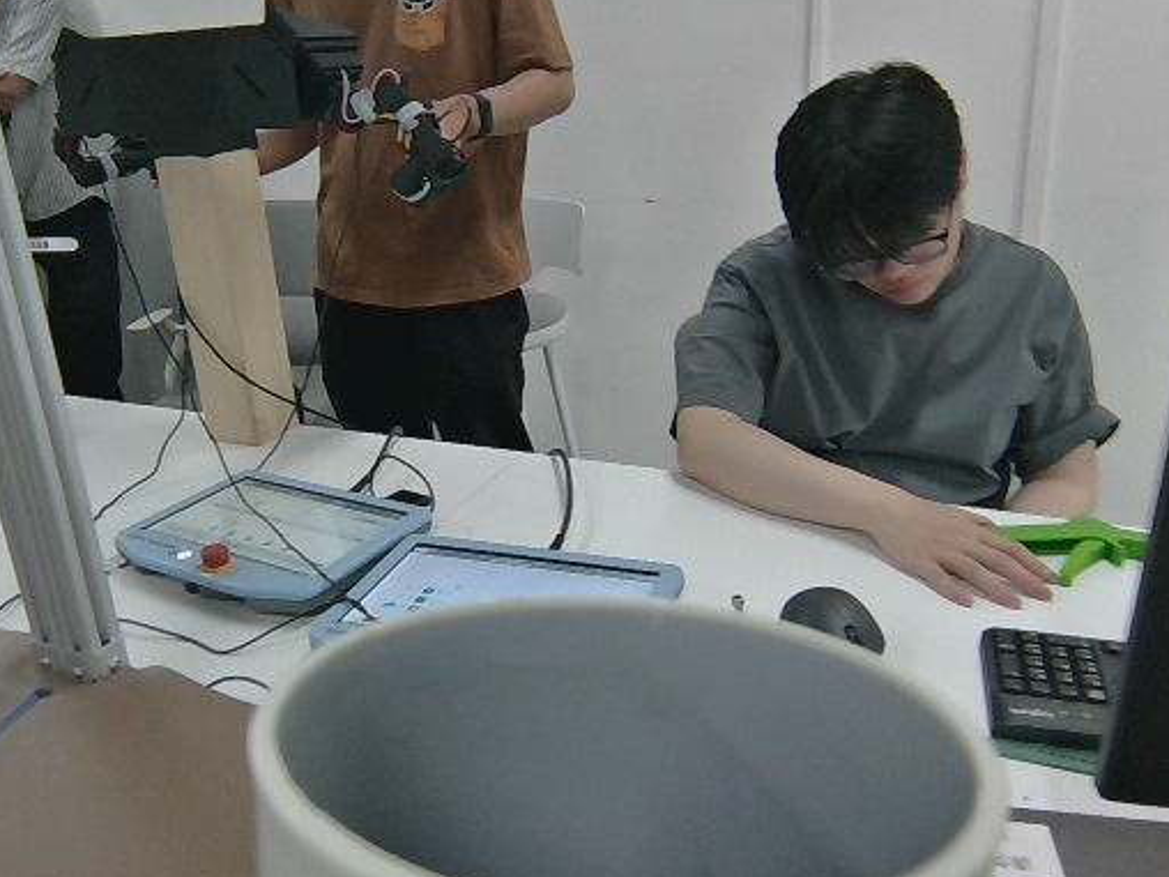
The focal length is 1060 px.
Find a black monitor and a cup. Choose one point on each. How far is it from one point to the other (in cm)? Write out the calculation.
Black monitor: at (1167, 756), depth ≈ 51.6 cm
Cup: at (532, 797), depth ≈ 15.1 cm
Gap in the image plane ≈ 33.7 cm
Depth gap = 51.6 − 15.1 = 36.5 cm
Distance = √(gap in the image plane² + depth gap²) = √(33.7² + 36.5²) = 49.7 cm
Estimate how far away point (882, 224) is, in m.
1.10
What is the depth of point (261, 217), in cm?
144.3
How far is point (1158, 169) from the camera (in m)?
2.01
